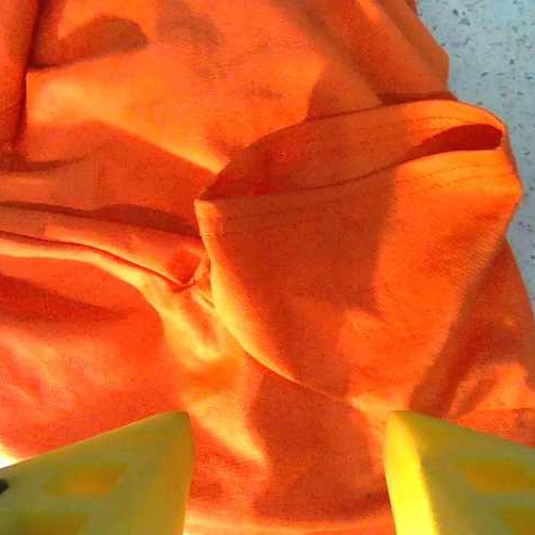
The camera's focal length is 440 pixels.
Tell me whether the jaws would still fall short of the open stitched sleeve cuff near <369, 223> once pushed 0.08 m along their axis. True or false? True
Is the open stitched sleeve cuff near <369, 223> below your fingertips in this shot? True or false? False.
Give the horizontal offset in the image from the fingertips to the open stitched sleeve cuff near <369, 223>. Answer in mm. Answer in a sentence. The arm's lateral step to align the jaws with the open stitched sleeve cuff near <369, 223> is 36 mm right.
